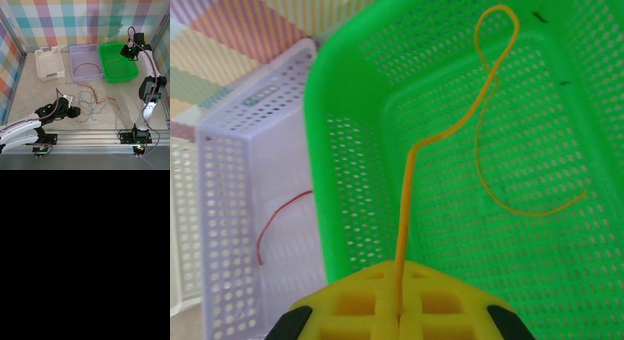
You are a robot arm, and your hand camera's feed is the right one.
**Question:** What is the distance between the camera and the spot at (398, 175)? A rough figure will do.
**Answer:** 32 centimeters

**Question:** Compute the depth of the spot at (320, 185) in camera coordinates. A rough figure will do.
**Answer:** 26 centimeters

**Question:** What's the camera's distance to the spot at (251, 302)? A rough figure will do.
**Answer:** 40 centimeters

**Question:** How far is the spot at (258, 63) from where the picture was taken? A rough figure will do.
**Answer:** 36 centimeters

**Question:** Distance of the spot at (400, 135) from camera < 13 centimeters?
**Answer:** Nope

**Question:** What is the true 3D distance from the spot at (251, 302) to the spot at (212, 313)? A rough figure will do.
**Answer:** 5 centimeters

